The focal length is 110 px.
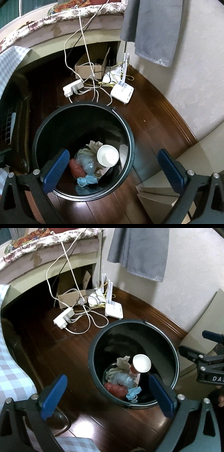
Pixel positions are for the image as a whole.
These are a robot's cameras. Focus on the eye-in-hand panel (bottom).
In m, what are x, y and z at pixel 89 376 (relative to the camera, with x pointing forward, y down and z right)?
(0.434, 0.156, -0.097)

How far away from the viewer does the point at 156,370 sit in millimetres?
341

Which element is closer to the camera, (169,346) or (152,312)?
(169,346)

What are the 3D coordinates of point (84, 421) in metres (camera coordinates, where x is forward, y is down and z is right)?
(0.320, 0.326, -0.110)

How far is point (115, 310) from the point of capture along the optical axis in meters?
0.632

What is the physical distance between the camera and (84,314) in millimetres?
630

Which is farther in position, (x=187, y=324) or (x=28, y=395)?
(x=187, y=324)

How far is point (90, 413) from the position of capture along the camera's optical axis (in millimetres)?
345

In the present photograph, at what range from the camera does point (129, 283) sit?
64.8 cm

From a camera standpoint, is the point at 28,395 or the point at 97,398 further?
the point at 97,398

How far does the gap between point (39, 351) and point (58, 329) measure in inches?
6.56

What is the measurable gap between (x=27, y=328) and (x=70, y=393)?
521mm

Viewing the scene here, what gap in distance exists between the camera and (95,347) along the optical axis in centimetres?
24.8

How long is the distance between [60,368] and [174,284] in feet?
2.360

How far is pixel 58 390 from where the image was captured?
8.1 centimetres

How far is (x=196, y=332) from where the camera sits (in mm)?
412

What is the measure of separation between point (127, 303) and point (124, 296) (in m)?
0.054
